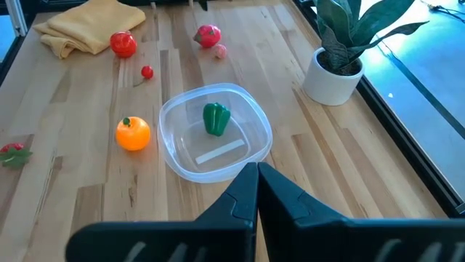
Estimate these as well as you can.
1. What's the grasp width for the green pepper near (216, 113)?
43 millimetres
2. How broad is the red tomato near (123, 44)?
53 millimetres
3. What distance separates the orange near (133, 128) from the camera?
372 millimetres
